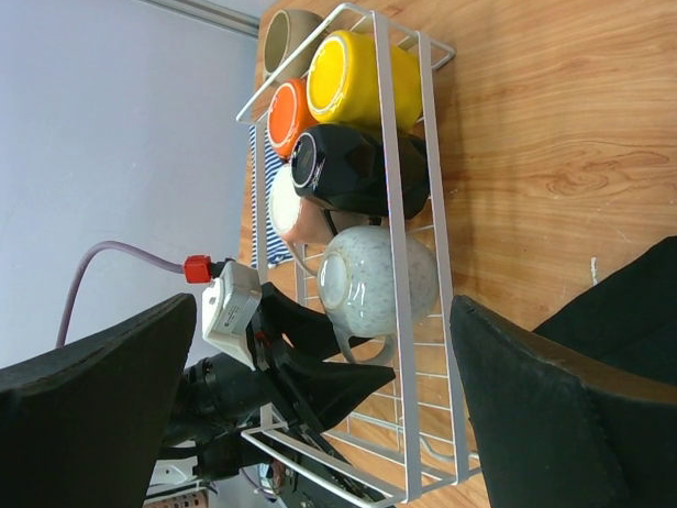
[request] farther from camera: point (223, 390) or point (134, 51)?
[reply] Point (134, 51).
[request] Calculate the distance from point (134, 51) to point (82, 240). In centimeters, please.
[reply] 37.2 centimeters.
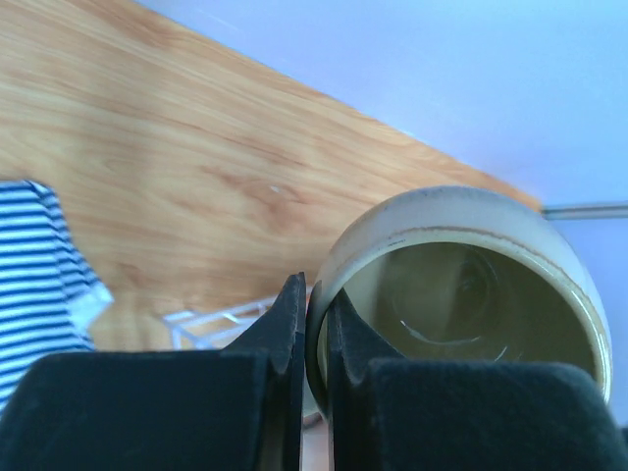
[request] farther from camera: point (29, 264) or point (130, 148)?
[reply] Point (130, 148).
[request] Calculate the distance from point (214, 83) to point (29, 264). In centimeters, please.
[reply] 22.9 centimeters.
